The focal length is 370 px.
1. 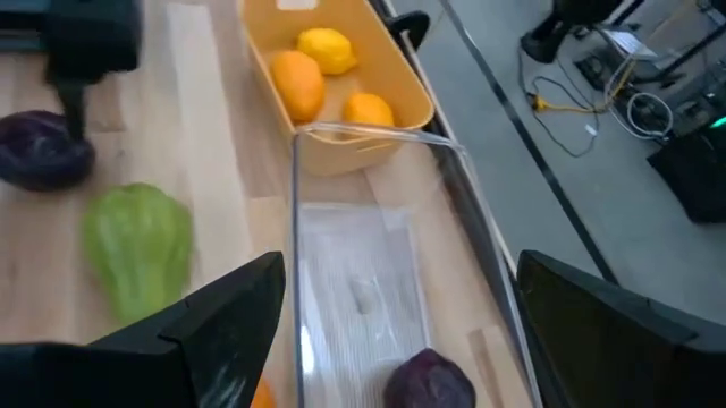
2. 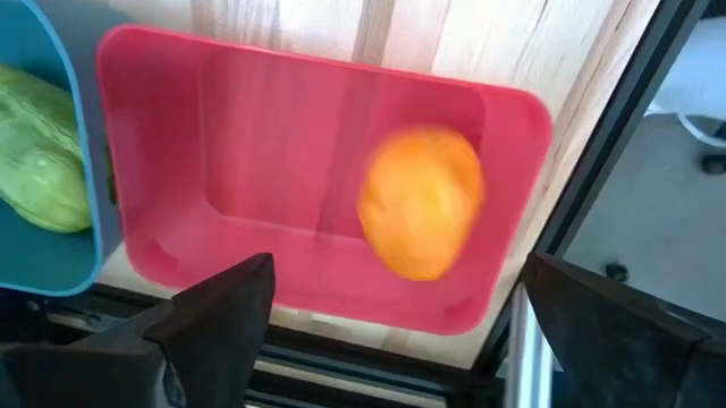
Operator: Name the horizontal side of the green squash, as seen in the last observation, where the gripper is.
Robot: Right
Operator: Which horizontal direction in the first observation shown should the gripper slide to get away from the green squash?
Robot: Right
